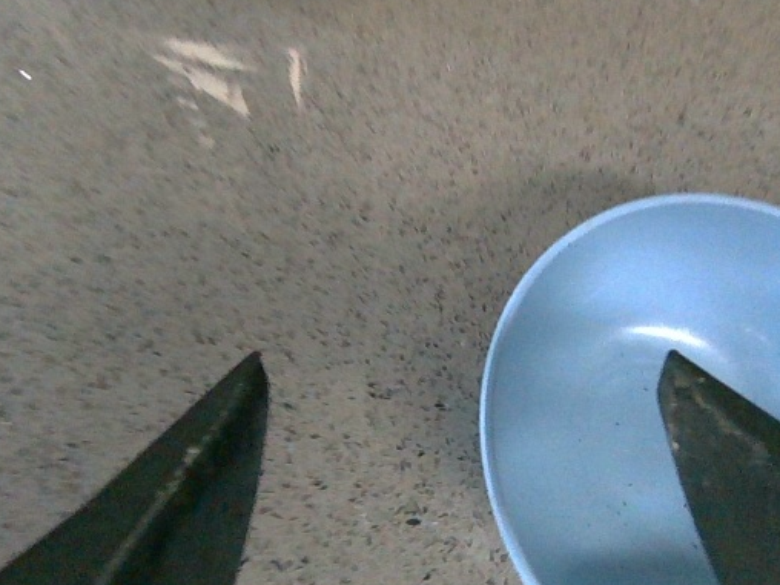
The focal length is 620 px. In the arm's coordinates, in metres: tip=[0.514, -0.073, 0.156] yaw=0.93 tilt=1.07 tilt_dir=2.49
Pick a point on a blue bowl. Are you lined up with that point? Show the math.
Blue bowl: pixel (773, 303)
Where the gripper would land if lowered straight down: (406, 490)
Gap right in the image ≈ 0.113 m
Gap up in the image ≈ 0.051 m
Image right, in the arm's axes = (cos(yaw), sin(yaw)) = (cos(0.93), sin(0.93)) = (0.598, 0.802)
Image up, in the arm's axes = (-sin(yaw), cos(yaw)) = (-0.802, 0.598)
Move = gap right × image right + gap up × image up = 0.113 × (0.598, 0.802) + 0.051 × (-0.802, 0.598) = (0.027, 0.121) m
Goal = tip + move = (0.514, -0.073) + (0.027, 0.121) = (0.541, 0.048) m
Distance to move = √(0.027² + 0.121²) = 0.124 m
Lined up (within 0.02 m)? 0.124 ≥ 0.02, so no
